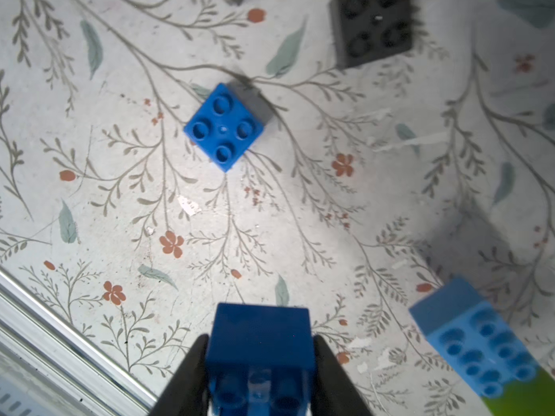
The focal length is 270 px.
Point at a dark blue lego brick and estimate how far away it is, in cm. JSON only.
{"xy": [222, 128], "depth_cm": 13.9}
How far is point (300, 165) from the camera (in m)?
0.163
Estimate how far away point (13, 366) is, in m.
0.227
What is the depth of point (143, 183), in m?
0.172
